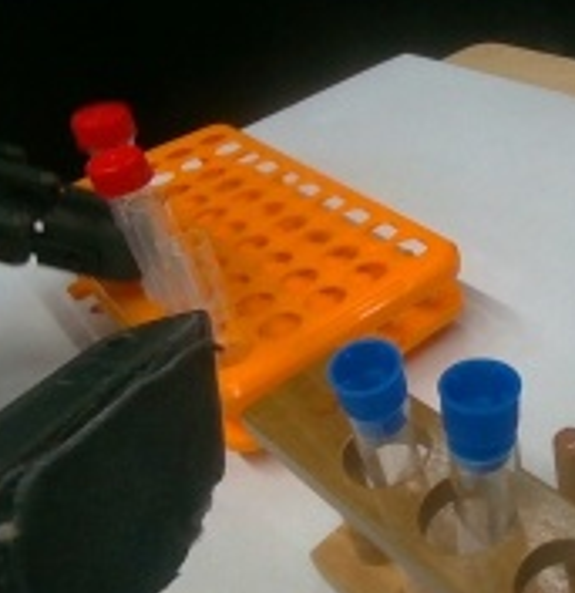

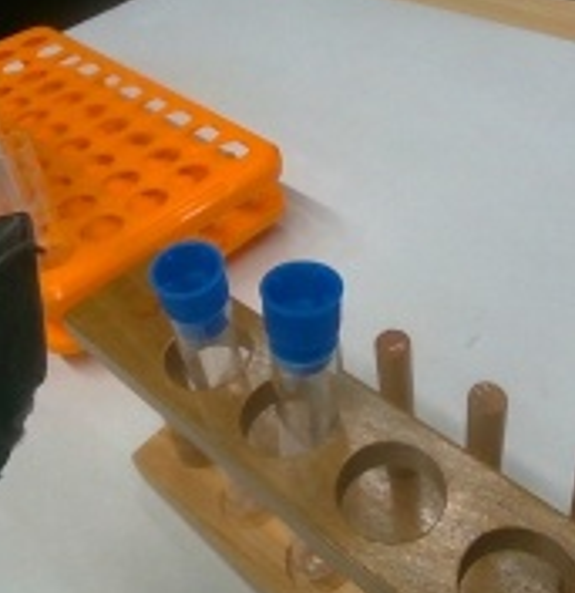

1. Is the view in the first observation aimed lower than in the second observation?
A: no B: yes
A
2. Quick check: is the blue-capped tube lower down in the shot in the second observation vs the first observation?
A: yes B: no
B
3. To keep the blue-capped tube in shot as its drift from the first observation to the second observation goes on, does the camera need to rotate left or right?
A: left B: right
A
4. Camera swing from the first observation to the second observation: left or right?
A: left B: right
B
